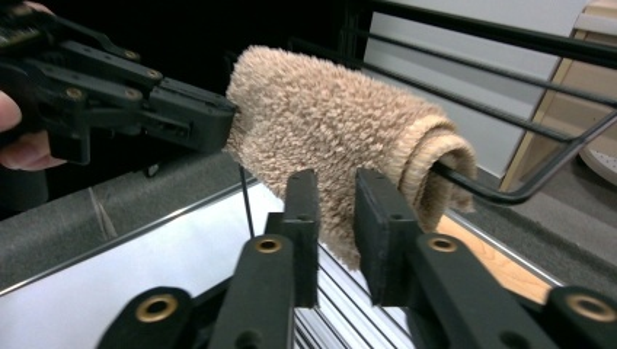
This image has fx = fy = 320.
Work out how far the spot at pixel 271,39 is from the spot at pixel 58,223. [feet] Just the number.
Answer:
3.8
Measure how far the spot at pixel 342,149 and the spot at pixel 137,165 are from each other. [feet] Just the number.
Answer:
4.9
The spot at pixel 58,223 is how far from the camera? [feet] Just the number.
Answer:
4.2
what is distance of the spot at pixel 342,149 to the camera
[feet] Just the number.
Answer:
0.4
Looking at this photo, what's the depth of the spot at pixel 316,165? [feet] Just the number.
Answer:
0.4
